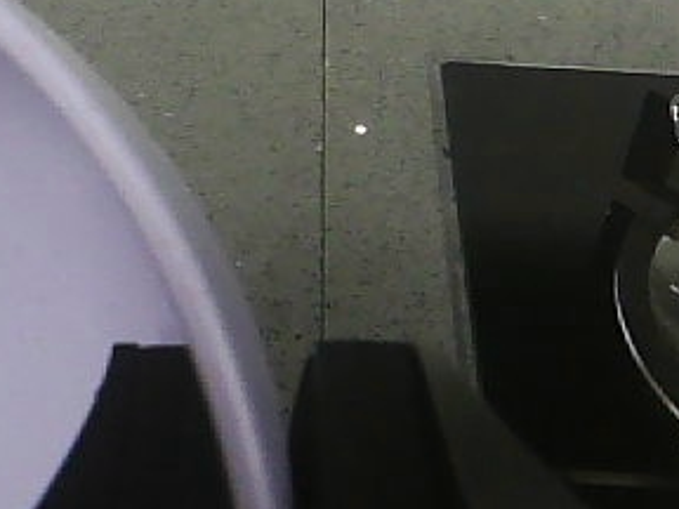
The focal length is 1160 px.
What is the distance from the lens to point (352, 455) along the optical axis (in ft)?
0.323

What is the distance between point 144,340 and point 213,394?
43 mm

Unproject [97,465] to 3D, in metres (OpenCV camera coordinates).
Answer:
(-0.019, 0.016, 0.093)

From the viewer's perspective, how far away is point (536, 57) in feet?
1.996

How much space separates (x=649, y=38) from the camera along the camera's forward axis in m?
0.628

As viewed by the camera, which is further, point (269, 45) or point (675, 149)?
point (269, 45)

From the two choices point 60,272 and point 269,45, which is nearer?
point 60,272

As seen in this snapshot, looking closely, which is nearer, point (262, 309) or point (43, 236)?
point (43, 236)

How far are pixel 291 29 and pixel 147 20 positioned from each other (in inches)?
3.02

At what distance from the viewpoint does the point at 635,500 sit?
0.426 meters

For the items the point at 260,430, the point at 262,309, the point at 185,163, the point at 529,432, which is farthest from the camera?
the point at 185,163

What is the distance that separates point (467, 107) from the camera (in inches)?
22.52

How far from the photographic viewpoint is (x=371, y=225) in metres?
0.516

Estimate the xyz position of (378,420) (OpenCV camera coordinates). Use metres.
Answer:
(0.003, 0.014, 0.104)

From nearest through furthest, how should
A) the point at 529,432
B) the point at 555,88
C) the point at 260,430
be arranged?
1. the point at 260,430
2. the point at 529,432
3. the point at 555,88

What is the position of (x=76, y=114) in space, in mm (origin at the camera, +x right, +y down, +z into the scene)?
(-22, -12, 97)

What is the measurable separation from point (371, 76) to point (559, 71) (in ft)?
0.317

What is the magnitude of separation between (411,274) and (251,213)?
0.249ft

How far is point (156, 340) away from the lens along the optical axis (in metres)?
0.137

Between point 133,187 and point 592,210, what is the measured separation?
0.449 m

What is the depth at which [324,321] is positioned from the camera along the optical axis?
47.7 cm

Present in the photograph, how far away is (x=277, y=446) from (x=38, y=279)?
5.6 centimetres

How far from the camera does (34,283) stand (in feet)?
0.470
